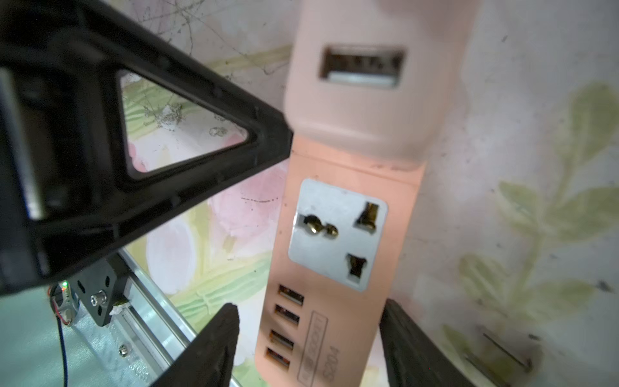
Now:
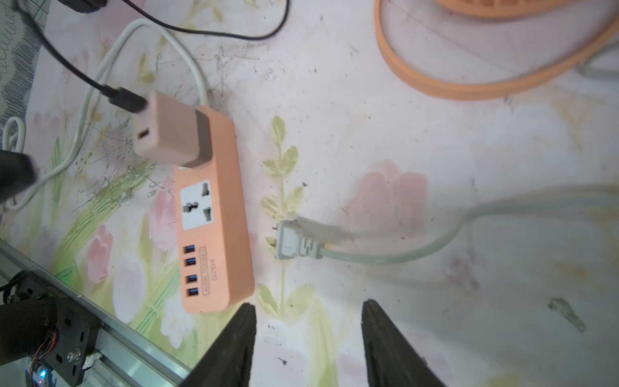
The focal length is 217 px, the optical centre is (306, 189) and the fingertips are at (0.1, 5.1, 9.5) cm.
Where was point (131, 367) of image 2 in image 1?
[166, 341]
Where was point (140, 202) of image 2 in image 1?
[195, 135]
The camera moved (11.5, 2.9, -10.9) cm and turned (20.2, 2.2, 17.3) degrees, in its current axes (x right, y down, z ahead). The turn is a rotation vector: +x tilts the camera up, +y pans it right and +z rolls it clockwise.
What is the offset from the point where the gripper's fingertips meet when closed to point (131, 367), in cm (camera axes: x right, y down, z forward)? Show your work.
In image 1: (166, 341)
Lens distortion: small
Corrected for the turn = (166, 341) rotated by (-20.2, -2.2, -17.3) degrees = (174, 577)
Disparity in y = 577 - 367 = 210 px
Pixels from centre = 577 - 189 = 388 px
Depth = (focal length × move down - pixels from centre × move ahead) / disparity = (217 × 2.9 - 388 × (-10.9)) / 210 = (629.3 - (-4229.2)) / 210 = 4858.5 / 210 = 23.1 cm
Right of the camera ≈ -18.7 cm
Down from the camera ≈ 17.8 cm
From the fingertips = (right, down, depth) - fingertips = (-18.7, 17.8, 23.1) - (0.1, 5.1, 9.5) = (-18.8, 12.7, 13.6) cm
If I closed now, would that point be between the fingertips? no
